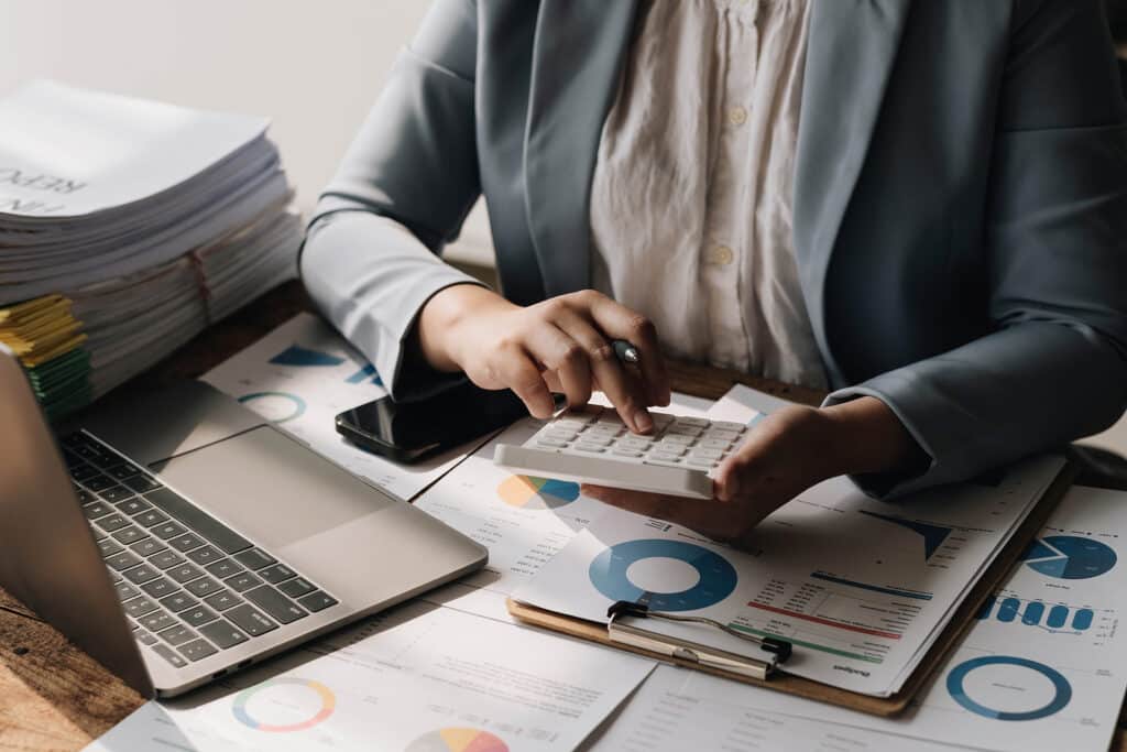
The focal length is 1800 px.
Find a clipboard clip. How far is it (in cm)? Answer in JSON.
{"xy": [690, 646], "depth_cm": 94.5}
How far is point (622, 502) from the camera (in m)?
1.07
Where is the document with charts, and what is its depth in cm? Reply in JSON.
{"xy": [807, 574], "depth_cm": 100.7}
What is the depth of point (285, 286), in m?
1.42
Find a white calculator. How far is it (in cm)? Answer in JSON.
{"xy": [626, 453], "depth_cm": 100.5}
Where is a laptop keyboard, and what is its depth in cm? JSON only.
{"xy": [181, 562], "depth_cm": 101.2}
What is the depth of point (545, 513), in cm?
108.7
